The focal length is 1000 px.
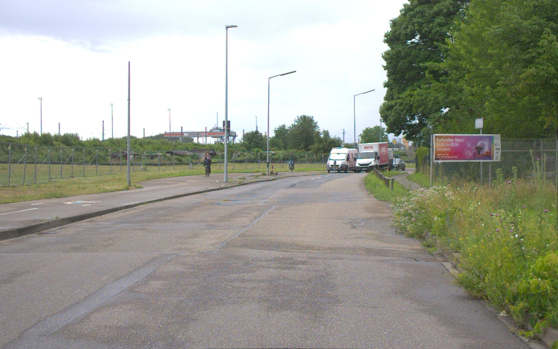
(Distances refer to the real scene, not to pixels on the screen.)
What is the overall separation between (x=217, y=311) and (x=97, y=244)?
7280mm

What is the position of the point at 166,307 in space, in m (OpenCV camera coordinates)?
(-1.06, 1.30, 9.55)

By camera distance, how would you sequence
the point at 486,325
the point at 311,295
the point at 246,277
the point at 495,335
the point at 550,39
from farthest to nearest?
the point at 550,39, the point at 246,277, the point at 311,295, the point at 486,325, the point at 495,335

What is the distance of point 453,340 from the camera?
824cm

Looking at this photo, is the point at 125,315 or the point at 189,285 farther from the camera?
the point at 189,285

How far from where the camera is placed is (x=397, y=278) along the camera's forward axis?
40.1 ft

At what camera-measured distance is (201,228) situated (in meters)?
19.7

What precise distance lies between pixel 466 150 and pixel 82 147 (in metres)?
35.3

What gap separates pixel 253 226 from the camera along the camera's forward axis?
65.9 feet

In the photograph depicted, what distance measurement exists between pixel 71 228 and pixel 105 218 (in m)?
3.06

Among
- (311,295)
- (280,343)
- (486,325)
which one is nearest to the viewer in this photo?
(280,343)

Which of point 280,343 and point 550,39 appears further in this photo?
point 550,39

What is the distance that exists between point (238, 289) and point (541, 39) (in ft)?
63.4

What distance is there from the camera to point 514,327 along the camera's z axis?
8.85 meters

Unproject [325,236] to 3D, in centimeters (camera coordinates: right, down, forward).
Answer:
(87, 118, 1816)

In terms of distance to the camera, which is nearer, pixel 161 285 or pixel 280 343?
pixel 280 343

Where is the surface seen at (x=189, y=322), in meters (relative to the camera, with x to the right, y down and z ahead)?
(-0.77, 1.33, 8.78)

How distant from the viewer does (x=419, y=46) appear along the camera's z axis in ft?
222

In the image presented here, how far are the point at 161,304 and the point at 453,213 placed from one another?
7.30 m

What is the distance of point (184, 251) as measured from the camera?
49.3ft

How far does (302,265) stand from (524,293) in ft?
15.4

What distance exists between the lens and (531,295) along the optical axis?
880cm

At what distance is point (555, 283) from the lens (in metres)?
8.44
